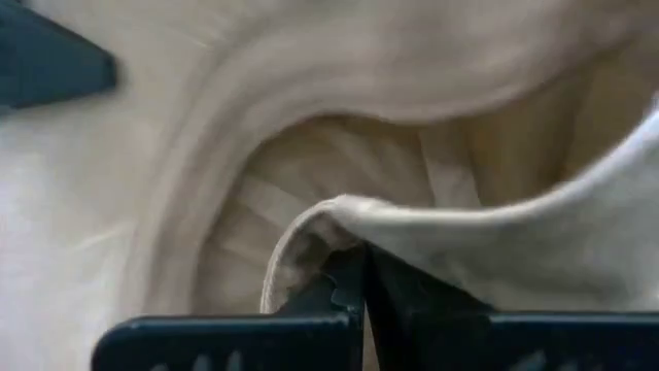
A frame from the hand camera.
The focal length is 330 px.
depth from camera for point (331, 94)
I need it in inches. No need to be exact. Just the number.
5
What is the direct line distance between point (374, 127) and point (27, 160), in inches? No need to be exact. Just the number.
5
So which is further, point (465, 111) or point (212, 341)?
point (465, 111)
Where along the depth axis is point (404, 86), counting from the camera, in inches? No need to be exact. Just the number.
4
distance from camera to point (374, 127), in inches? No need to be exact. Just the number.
5
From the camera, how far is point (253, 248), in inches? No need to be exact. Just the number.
5
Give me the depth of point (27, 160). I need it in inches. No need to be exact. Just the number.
5
